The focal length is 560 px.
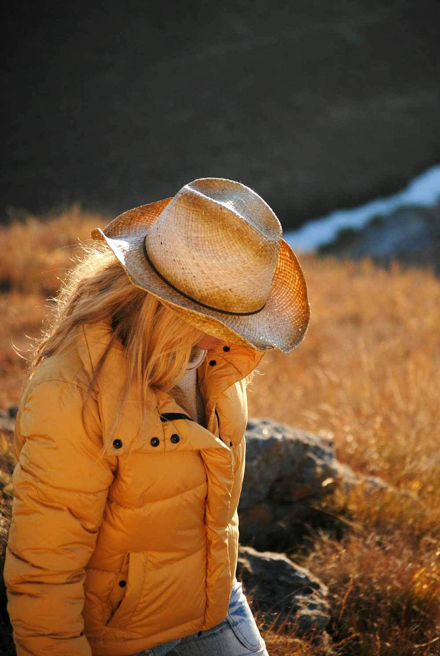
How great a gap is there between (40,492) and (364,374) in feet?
12.6

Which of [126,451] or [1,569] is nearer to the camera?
[126,451]

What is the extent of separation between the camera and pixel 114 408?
141 cm

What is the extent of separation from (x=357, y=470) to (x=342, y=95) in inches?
979

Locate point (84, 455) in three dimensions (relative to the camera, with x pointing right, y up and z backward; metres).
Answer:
(-0.33, -0.31, -1.37)

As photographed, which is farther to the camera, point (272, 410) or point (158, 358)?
point (272, 410)

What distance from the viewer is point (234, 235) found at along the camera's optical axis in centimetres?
143

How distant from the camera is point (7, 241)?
24.4ft

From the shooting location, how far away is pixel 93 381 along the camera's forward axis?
1411 mm

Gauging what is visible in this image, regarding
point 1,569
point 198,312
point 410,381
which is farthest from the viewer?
point 410,381

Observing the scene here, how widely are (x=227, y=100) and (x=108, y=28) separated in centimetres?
666

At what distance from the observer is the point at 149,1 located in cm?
2661

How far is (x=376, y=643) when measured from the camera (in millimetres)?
2102

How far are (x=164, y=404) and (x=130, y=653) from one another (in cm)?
70

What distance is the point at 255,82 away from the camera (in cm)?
2486

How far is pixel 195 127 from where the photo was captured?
22328 mm

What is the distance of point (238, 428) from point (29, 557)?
0.69 metres

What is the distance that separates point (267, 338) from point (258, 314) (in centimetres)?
9

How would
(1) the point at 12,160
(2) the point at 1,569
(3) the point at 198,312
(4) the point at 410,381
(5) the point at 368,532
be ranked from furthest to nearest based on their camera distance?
(1) the point at 12,160 > (4) the point at 410,381 > (5) the point at 368,532 > (2) the point at 1,569 > (3) the point at 198,312

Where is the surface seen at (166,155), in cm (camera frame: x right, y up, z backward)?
(-198, 634, -2044)

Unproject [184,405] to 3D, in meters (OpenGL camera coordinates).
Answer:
(-0.11, -0.23, -1.68)

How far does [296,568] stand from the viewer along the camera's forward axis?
235cm

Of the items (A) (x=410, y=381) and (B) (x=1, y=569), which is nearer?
(B) (x=1, y=569)
